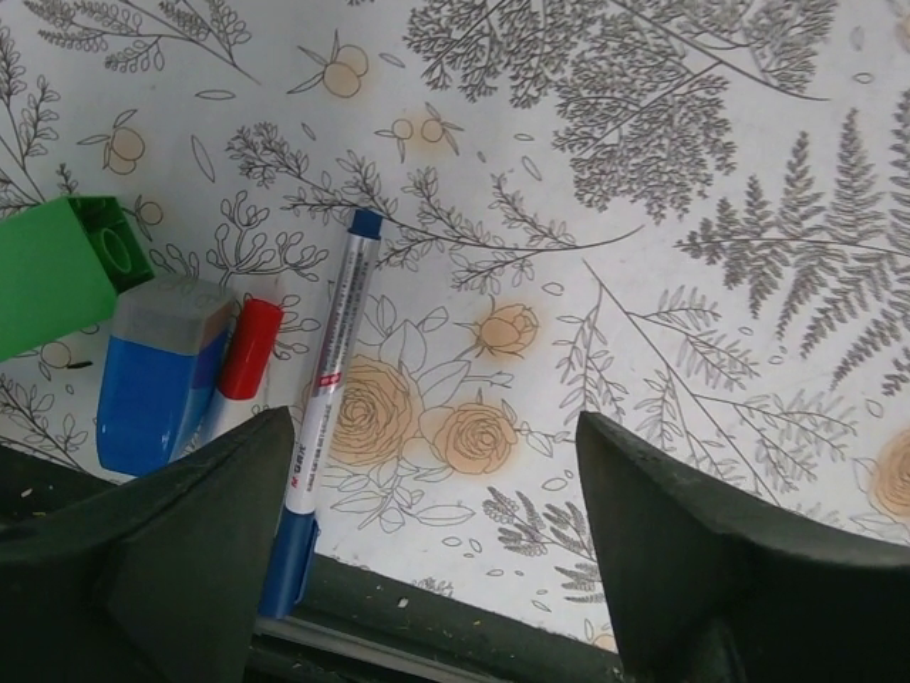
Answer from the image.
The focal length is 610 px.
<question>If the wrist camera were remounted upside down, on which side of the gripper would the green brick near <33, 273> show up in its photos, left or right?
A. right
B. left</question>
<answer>A</answer>
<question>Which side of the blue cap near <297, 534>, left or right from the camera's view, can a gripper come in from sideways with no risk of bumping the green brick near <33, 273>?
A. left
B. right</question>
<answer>B</answer>
